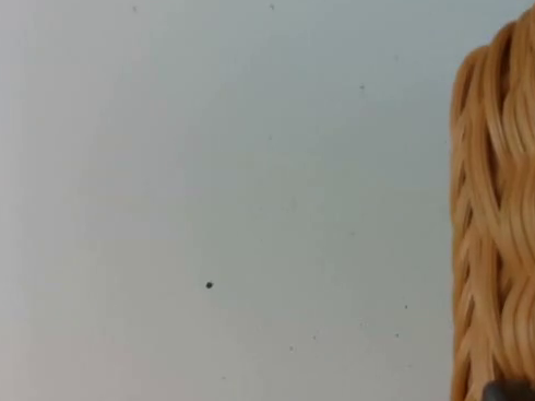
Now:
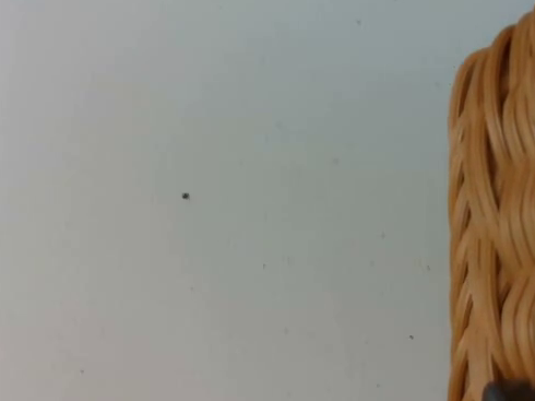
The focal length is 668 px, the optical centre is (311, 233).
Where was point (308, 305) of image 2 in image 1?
[345, 375]
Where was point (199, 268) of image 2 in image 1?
[235, 346]
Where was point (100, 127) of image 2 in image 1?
[133, 214]
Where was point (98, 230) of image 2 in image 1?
[136, 316]
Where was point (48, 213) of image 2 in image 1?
[88, 304]
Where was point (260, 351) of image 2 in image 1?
out of view
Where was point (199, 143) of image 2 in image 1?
[229, 221]
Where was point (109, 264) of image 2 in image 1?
[148, 351]
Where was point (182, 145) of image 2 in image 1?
[213, 225]
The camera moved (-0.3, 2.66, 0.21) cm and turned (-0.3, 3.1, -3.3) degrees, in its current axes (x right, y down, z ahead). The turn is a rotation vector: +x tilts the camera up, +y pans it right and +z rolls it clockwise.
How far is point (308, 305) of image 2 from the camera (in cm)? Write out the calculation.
Same point in image 1: (345, 375)
Lens distortion: small
With the camera's turn undone = (345, 375) rotated by (0.3, -3.1, 3.3) degrees = (301, 372)
Shift in y = 372 - 305 = 67 px
Pixels from centre = 372 - 233 = 139 px
Depth = (focal length × move down - pixels from centre × move ahead) / shift = (668 × 2.66 - 139 × 0.21) / 67 = (1776.88 - 29.19) / 67 = 1747.69 / 67 = 26.1 cm
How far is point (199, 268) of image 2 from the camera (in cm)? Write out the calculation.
Same point in image 1: (235, 346)
Lens distortion: small
With the camera's turn undone = (235, 346) rotated by (0.3, -3.1, 3.3) degrees = (192, 338)
Shift in y = 338 - 268 = 70 px
Pixels from centre = 338 - 233 = 105 px
Depth = (focal length × move down - pixels from centre × move ahead) / shift = (668 × 2.66 - 105 × 0.21) / 70 = (1776.88 - 22.05) / 70 = 1754.83 / 70 = 25.1 cm
